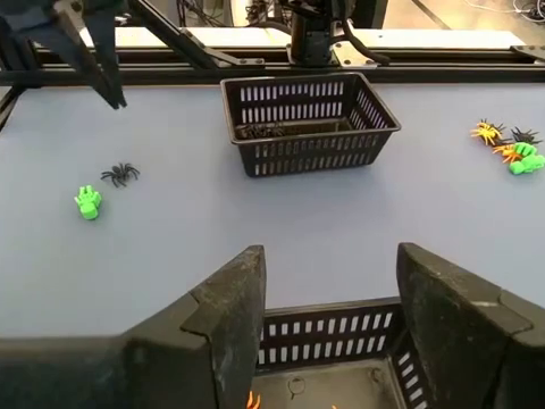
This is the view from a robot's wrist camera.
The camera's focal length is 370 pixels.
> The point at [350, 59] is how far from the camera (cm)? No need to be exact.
50 cm
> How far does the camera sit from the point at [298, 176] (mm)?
361 mm
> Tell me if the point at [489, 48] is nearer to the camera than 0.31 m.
no
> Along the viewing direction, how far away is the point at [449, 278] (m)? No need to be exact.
0.08 m
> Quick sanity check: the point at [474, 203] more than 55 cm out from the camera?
no
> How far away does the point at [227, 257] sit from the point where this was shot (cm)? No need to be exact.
30 cm
